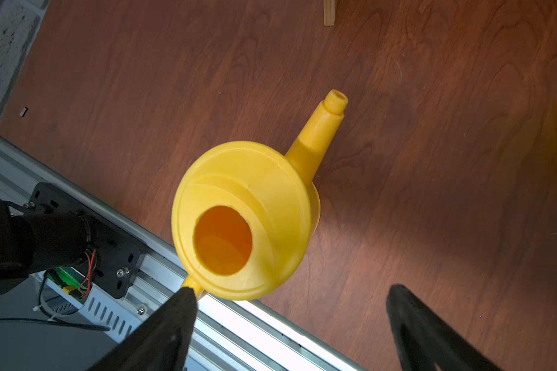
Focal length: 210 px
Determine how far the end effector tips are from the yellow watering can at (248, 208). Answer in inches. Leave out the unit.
2.3
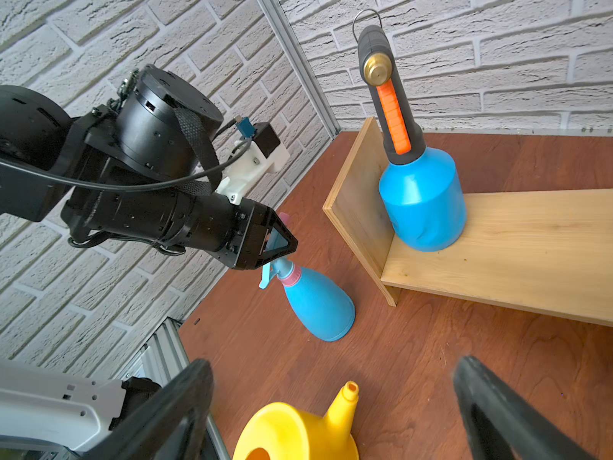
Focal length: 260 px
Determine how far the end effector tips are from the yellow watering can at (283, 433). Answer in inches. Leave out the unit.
8.8
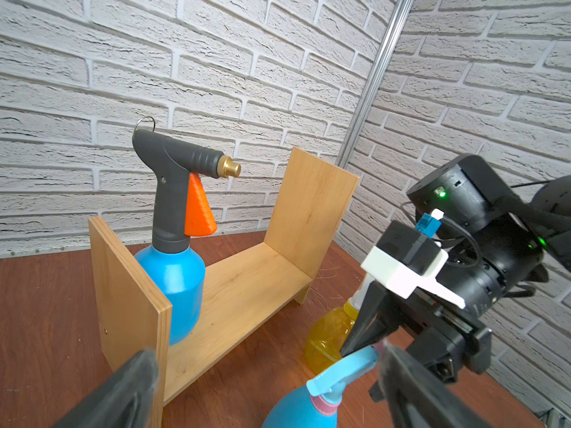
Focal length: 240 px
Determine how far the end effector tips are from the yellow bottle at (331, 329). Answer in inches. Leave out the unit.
13.7
